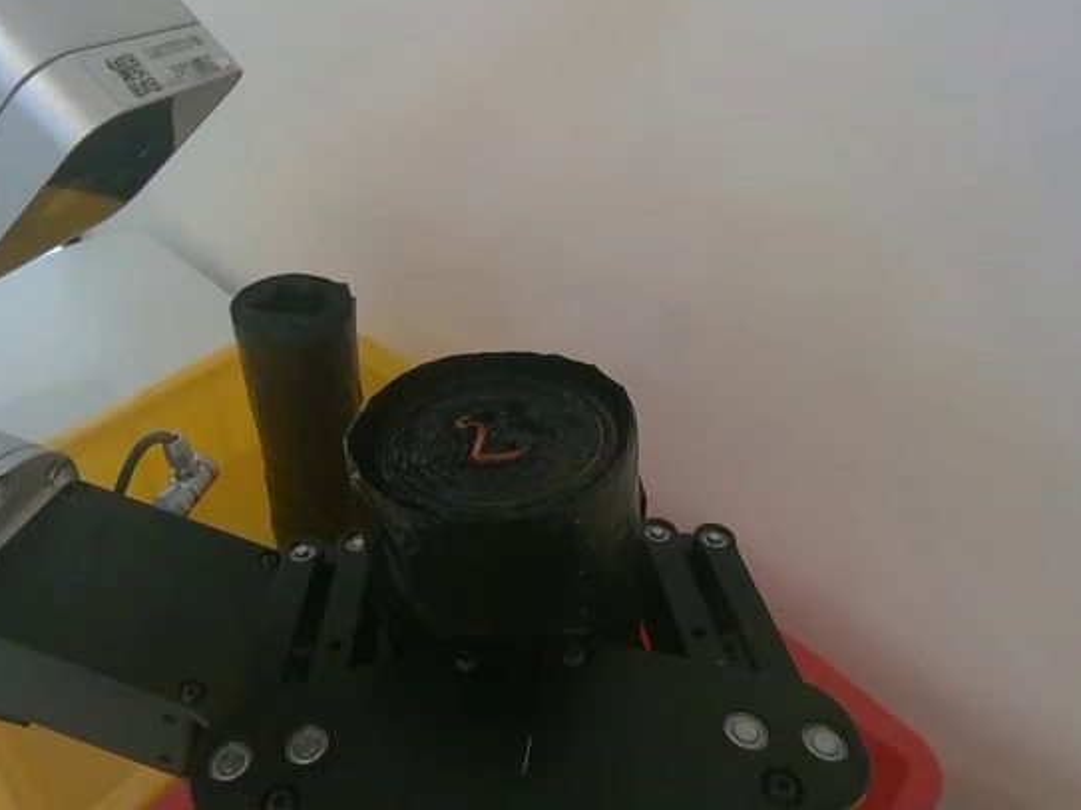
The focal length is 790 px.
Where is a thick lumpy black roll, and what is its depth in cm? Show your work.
Location: (492, 460)
Endpoints: (489, 355), (499, 640)
Size in the image = √((499 - 489)² + (640 - 355)²) = 285 px
Physical size ≈ 5.0 cm
Depth = focal length · physical size / size in the image = 790 · 5.0 / 285 = 13.9 cm
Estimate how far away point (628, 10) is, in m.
0.268
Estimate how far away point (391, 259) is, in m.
0.432
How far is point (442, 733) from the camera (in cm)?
10.4
